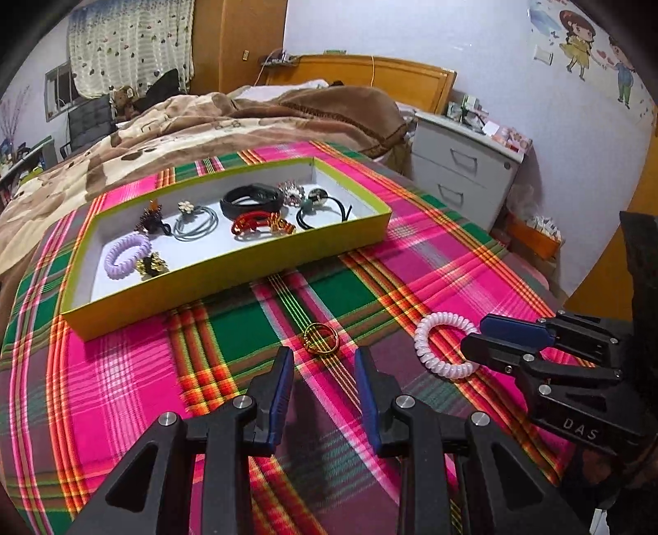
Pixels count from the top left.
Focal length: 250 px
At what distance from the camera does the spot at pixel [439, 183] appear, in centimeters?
79.0 centimeters, roughly.

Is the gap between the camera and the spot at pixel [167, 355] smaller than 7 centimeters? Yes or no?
no

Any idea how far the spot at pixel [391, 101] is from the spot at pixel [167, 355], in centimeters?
About 98.1 centimeters, straight-line.

